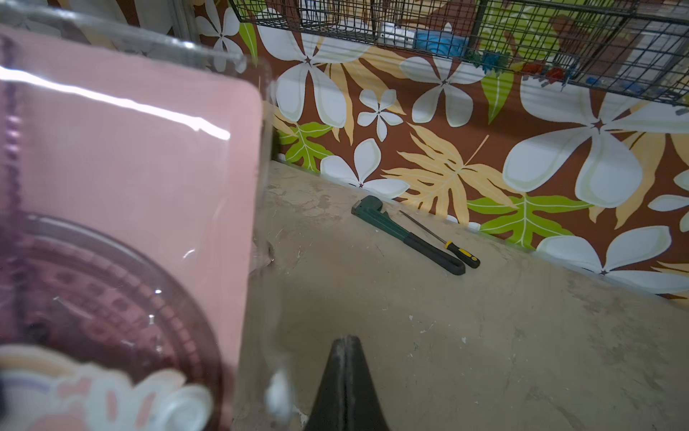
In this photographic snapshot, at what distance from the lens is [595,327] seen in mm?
358

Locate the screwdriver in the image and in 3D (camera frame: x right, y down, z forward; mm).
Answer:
(460, 254), at (207, 64, 425)

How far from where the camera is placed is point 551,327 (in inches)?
13.79

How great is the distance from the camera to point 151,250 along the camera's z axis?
6.8cm

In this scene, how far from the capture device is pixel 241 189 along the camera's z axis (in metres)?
0.07

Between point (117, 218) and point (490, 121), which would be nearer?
point (117, 218)

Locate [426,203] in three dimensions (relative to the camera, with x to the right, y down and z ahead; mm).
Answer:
(192, -23, 552)

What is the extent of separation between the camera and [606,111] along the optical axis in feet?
1.15

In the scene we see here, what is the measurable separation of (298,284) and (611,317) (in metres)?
0.48

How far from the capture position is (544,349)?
1.066 ft

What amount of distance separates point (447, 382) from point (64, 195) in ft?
1.15

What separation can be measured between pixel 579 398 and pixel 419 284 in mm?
211

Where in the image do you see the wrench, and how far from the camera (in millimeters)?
(394, 227), 455 millimeters

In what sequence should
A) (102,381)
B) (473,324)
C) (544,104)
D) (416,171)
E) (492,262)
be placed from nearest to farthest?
1. (102,381)
2. (473,324)
3. (544,104)
4. (492,262)
5. (416,171)

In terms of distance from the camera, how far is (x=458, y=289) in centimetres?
38.4

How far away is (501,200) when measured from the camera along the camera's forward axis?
1.565 feet

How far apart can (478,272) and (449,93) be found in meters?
0.29

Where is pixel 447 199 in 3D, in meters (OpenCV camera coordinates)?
(0.228, -0.030, 0.525)

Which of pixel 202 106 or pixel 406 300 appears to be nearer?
pixel 202 106
